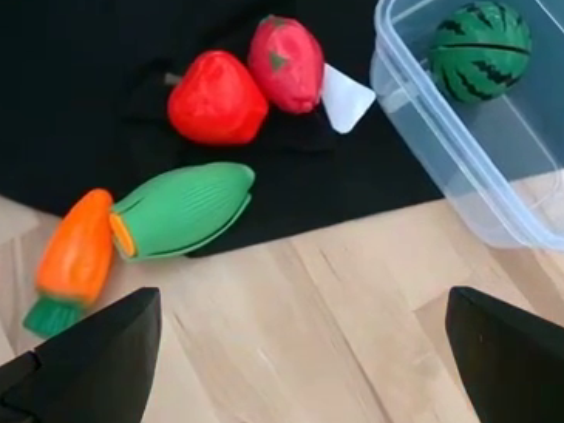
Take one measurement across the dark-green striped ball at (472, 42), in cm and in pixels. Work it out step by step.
Actual size ≈ 5.7 cm
Edges: (448, 16), (510, 85)
Size in pixels = √((510 − 448)² + (85 − 16)²) = 93 px
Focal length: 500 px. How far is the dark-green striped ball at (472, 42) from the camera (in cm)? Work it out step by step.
Depth = focal length × actual size / size in pixels = 500 × 5.7 / 93 = 30.6 cm
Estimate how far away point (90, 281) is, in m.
0.287
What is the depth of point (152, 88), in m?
0.329
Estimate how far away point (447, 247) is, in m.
0.334
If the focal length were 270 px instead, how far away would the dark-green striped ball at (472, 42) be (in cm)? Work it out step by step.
Depth = focal length × actual size / size in pixels = 270 × 5.7 / 93 = 16.5 cm
